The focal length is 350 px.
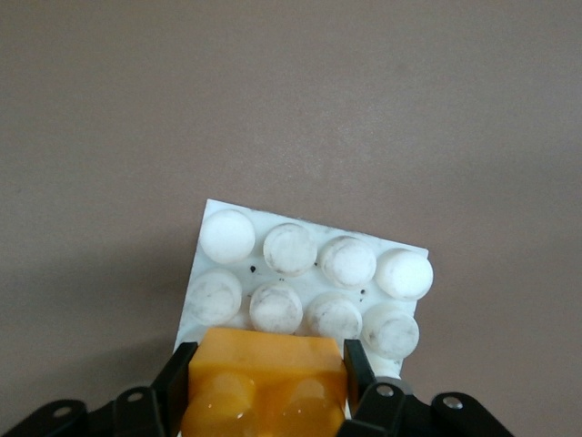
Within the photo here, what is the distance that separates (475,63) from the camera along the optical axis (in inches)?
8.13

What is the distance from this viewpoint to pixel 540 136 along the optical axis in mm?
213

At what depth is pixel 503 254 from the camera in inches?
8.38

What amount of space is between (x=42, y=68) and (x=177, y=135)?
75mm

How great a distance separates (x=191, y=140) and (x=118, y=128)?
38mm

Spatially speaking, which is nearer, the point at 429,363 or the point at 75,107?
the point at 75,107

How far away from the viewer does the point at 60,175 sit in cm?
18.3

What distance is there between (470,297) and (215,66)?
0.198 metres

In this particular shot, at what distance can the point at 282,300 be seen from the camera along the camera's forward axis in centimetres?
17.6

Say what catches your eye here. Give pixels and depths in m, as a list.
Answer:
- small yellow-orange two-stud plastic block [265,382]: 0.136 m

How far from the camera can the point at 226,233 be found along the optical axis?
0.565 feet

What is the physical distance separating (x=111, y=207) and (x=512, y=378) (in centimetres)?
25.7

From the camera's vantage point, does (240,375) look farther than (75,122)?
No

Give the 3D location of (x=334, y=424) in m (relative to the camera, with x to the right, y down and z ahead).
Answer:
(0.015, 0.073, 0.127)

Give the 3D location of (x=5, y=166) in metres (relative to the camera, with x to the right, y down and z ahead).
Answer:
(-0.148, -0.029, 0.179)

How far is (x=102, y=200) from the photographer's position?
0.185 meters

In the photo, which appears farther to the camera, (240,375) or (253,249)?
(253,249)

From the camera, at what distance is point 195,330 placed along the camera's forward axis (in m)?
0.185
